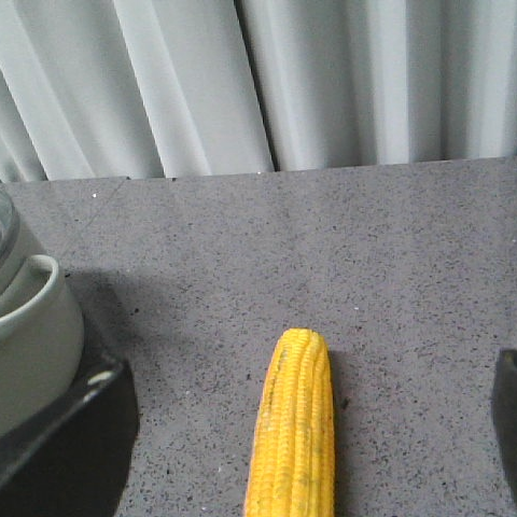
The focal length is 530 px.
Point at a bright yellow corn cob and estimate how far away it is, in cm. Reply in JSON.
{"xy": [293, 457], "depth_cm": 29.7}
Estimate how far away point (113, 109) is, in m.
0.668
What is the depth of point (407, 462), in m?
0.336
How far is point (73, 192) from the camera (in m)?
0.705
